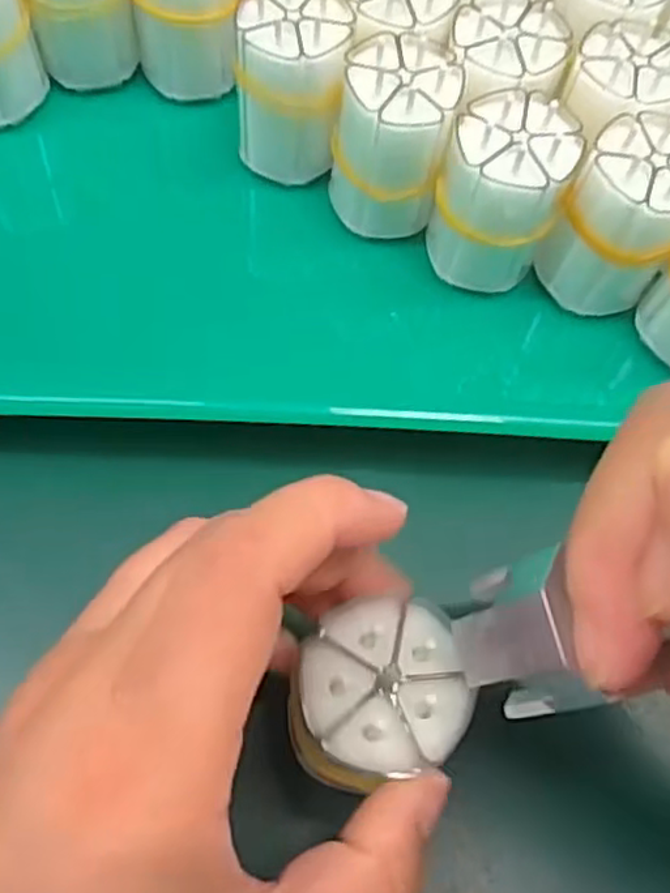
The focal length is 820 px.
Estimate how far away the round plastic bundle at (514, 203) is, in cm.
26.9
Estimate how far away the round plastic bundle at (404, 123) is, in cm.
27.9
